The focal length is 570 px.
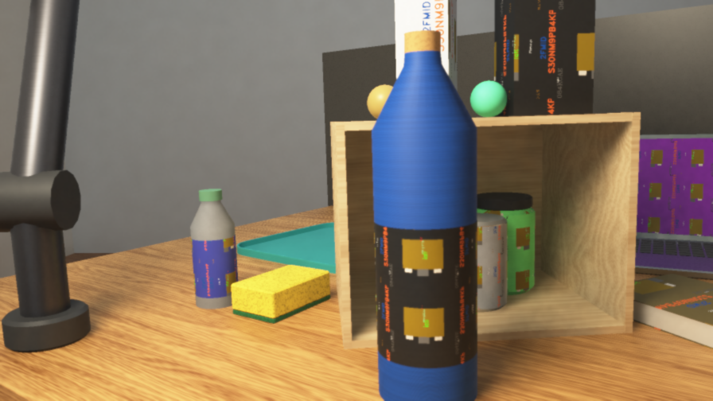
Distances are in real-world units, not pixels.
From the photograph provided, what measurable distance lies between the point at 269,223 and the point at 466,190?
97.5 cm

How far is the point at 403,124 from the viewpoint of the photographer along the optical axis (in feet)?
1.456

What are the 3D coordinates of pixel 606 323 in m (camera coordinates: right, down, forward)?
(0.279, 0.137, 0.636)

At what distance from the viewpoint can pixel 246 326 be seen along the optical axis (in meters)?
0.686

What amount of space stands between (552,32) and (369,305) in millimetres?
385

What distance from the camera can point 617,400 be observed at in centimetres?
48.2

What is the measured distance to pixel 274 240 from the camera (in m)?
1.168

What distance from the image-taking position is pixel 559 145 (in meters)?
0.778

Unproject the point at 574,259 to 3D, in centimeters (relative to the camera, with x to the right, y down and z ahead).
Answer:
(28.6, 7.8, 74.5)

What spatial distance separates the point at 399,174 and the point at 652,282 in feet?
1.511

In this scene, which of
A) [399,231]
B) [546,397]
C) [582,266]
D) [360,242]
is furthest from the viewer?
[360,242]

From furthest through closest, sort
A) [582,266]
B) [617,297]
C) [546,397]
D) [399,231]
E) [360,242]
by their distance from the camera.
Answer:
1. [360,242]
2. [582,266]
3. [617,297]
4. [546,397]
5. [399,231]

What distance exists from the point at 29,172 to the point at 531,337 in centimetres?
57.8

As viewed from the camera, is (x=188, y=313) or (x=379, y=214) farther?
(x=188, y=313)

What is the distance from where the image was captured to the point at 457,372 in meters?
0.469

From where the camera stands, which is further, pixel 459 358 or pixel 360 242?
pixel 360 242

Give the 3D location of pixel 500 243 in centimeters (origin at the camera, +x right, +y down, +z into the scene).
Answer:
(17.0, 5.1, 67.7)

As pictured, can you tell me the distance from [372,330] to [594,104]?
31.72 inches

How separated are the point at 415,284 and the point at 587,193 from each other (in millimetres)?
351

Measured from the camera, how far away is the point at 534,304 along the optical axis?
2.322 ft

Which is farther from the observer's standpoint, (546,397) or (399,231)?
(546,397)

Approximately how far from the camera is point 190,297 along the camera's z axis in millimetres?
811

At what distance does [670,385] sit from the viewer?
506 mm
